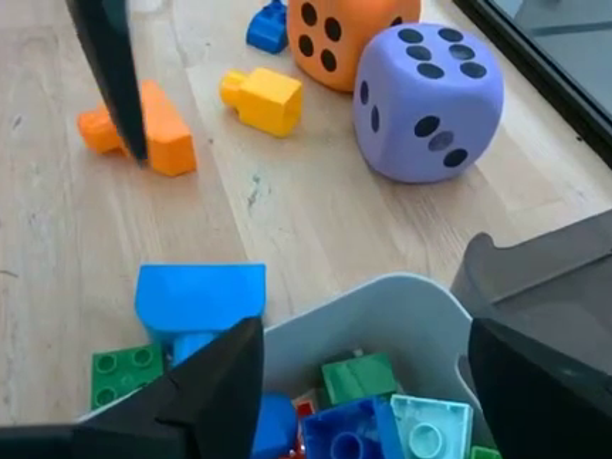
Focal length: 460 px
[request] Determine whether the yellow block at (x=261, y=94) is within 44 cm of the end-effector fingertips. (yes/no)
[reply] Yes.
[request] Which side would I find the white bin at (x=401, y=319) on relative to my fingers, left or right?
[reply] Right.
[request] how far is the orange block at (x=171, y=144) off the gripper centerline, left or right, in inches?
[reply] 4.2 in to the left.
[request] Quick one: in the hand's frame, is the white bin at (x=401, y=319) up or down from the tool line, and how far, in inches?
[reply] 1.6 in down.
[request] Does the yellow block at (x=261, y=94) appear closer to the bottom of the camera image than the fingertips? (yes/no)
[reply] No.
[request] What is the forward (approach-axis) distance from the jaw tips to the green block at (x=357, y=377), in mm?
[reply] Around 81 mm.
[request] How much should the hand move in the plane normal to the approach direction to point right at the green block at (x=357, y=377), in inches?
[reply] 0.1 in to the right, then 2.7 in down.
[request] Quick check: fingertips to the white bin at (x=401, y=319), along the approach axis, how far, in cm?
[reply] Around 8.6 cm.
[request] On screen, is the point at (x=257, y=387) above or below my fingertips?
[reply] Below.
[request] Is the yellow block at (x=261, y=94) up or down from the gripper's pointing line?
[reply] Up.
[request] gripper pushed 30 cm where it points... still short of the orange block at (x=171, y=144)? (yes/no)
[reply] No.
